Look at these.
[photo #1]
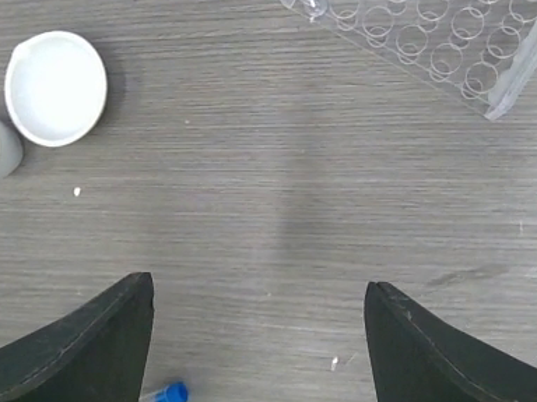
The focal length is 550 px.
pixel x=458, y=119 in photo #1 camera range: 295 mm
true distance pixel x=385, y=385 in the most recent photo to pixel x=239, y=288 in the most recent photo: 201 mm
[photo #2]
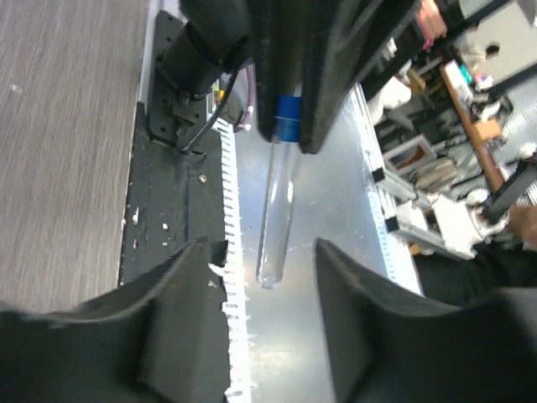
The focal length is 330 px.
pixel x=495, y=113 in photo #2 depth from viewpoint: 3149 mm
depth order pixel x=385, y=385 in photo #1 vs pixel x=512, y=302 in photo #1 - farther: pixel x=512, y=302 in photo #1
